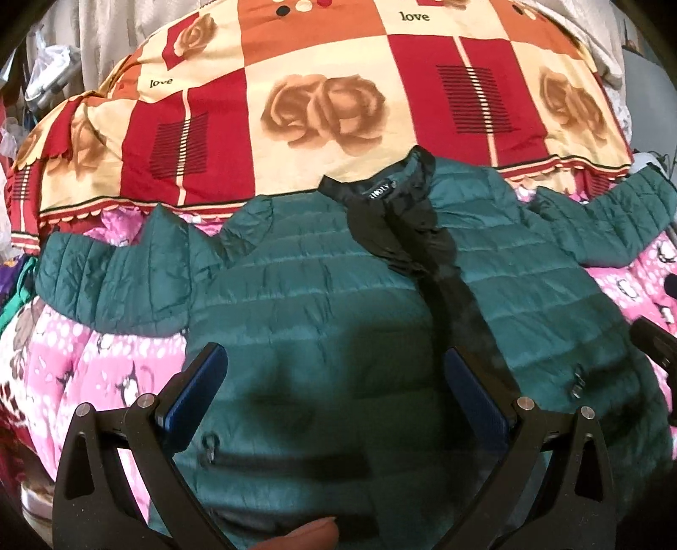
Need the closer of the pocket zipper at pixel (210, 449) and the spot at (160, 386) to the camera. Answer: the pocket zipper at pixel (210, 449)
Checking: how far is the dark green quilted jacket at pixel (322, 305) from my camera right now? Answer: 21.9 cm
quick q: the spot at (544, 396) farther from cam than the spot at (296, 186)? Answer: no
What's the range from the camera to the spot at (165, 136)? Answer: 37.5 cm
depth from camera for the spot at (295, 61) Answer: 34.2 cm
